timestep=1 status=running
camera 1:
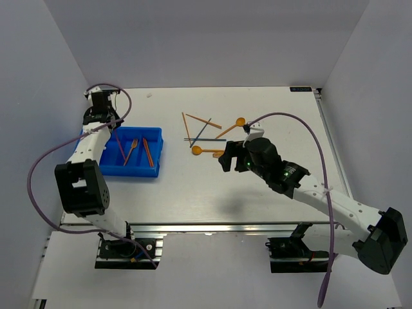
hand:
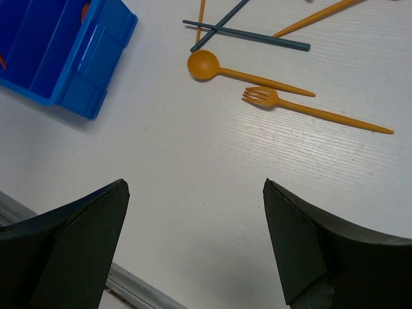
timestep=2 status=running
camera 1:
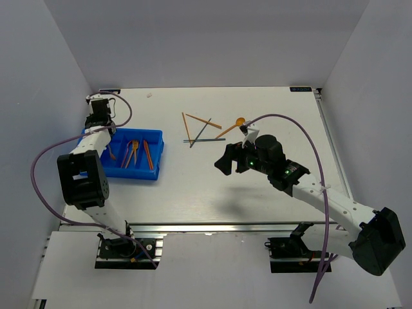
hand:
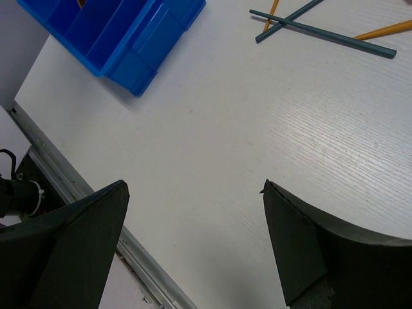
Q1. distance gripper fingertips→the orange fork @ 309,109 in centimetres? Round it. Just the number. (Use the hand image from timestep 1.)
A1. 22

